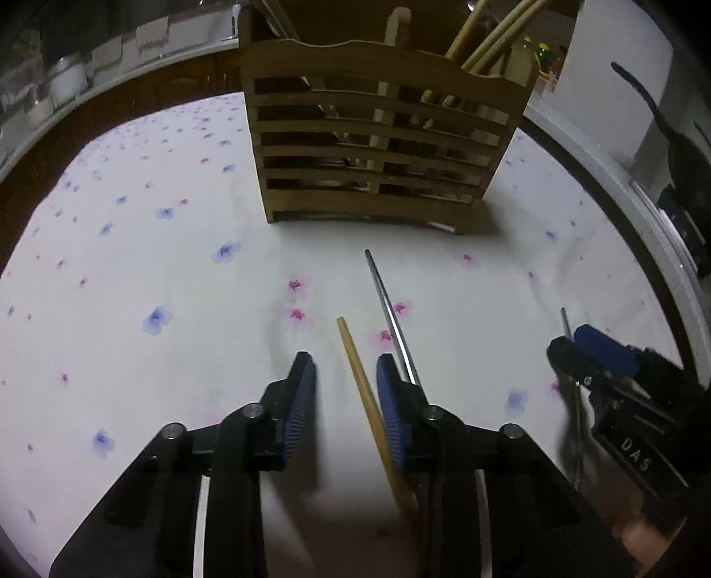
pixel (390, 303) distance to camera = 14.6 cm
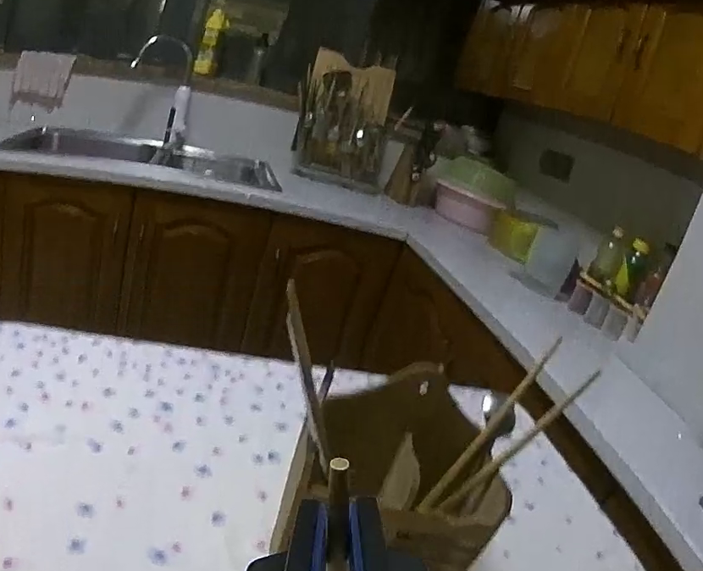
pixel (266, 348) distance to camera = 144.0 cm
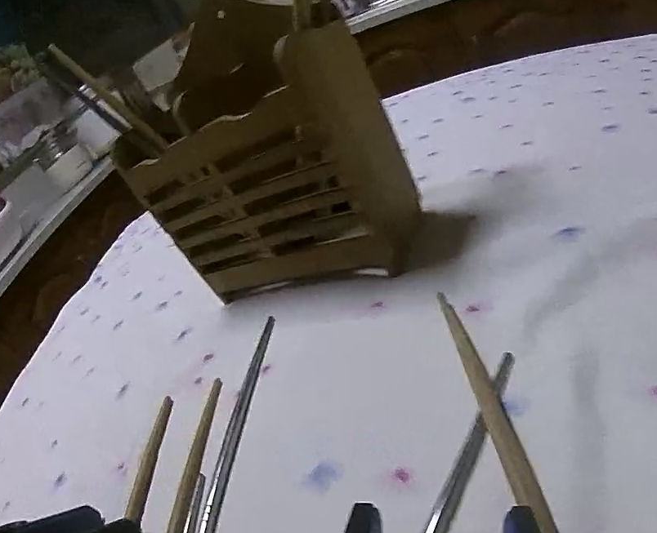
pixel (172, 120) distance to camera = 31.8 cm
